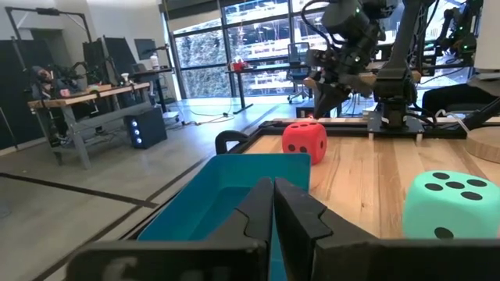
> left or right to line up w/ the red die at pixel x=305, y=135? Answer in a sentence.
In the photo, the red die at pixel x=305, y=135 is found to the right of the gripper.
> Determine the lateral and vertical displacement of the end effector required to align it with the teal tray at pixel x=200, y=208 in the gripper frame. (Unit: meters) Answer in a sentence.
To line the gripper up with the teal tray at pixel x=200, y=208 in its own frame, it should move 0.096 meters left and 0.191 meters down.
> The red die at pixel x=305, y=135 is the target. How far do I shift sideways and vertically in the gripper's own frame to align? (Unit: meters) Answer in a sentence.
To line the gripper up with the red die at pixel x=305, y=135 in its own frame, it should move 0.102 meters right and 0.113 meters down.
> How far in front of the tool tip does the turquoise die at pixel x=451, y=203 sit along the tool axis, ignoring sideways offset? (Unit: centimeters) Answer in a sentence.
Moving straight along its axis, the tool tip reaches the level of the turquoise die at pixel x=451, y=203 after 12.6 centimeters.
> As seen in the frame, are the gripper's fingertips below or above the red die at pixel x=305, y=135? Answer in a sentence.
The gripper's fingertips appear below the red die at pixel x=305, y=135 in the frame.
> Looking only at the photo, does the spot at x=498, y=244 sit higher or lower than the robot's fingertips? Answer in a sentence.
The spot at x=498, y=244 is lower in the photo.
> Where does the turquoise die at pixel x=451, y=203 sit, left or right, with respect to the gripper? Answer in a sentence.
Relative to the end effector, the turquoise die at pixel x=451, y=203 falls on the right.
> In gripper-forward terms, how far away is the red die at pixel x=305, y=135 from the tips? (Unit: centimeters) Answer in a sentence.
Counting only the direction the gripper points, the red die at pixel x=305, y=135 is ahead of the jaw tips by 41.5 centimeters.
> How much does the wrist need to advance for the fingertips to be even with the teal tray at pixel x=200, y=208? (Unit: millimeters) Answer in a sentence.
The approach depth from the fingertips to the teal tray at pixel x=200, y=208 is about 262 millimeters.
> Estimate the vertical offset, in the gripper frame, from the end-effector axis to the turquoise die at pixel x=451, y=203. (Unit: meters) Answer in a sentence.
The gripper's vertical error to the turquoise die at pixel x=451, y=203, expressed in its own frame, is 0.092 meters down.
